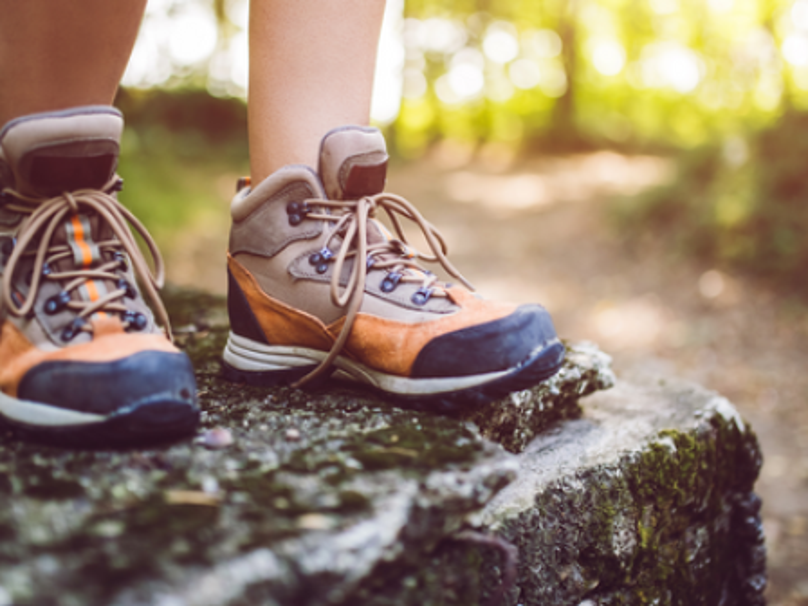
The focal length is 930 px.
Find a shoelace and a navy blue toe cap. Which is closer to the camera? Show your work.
Shoelace: at (374, 257), depth ≈ 70.7 cm
Navy blue toe cap: at (112, 383), depth ≈ 57.4 cm
Compare the depths: 57.4 < 70.7
Answer: navy blue toe cap
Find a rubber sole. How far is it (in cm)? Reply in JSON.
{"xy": [392, 386], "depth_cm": 67.9}
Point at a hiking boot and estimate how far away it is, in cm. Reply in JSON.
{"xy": [365, 293], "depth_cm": 68.9}
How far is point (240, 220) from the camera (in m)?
0.729
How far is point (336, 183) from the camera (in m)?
0.699
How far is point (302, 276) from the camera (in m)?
0.707
